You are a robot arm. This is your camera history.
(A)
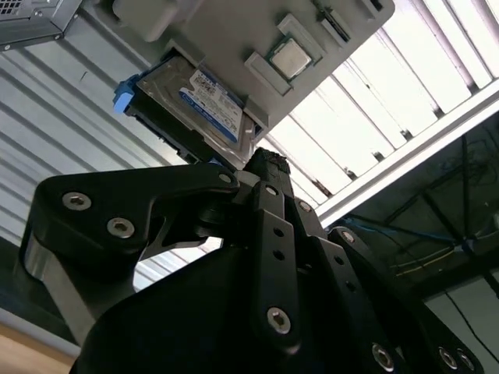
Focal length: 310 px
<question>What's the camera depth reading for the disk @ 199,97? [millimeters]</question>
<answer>255</answer>
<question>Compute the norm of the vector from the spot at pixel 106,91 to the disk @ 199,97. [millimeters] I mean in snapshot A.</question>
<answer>162</answer>
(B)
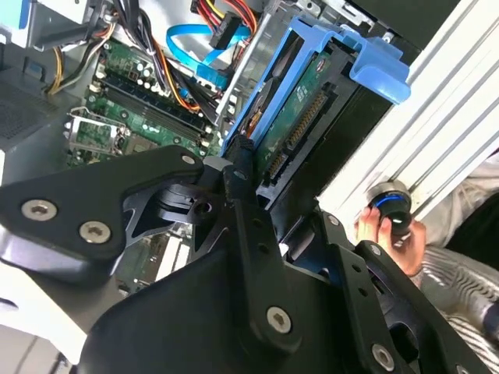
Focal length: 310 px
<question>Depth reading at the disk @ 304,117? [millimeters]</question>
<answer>117</answer>
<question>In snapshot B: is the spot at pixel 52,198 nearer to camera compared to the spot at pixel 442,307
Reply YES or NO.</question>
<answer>YES.</answer>
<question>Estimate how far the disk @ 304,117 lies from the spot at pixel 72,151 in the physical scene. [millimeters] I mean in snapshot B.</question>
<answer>422</answer>
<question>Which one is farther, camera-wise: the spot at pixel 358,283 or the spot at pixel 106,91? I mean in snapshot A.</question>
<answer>spot at pixel 106,91</answer>
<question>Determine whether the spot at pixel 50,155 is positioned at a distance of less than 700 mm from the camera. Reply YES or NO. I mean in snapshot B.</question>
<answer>YES.</answer>
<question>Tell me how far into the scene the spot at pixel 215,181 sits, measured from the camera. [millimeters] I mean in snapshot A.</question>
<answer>108</answer>
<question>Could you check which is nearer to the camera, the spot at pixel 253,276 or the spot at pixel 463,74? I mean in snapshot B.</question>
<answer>spot at pixel 253,276</answer>
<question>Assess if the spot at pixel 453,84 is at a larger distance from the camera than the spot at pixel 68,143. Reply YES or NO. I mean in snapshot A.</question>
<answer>NO.</answer>
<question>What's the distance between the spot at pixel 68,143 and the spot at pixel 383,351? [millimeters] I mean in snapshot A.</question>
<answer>425</answer>
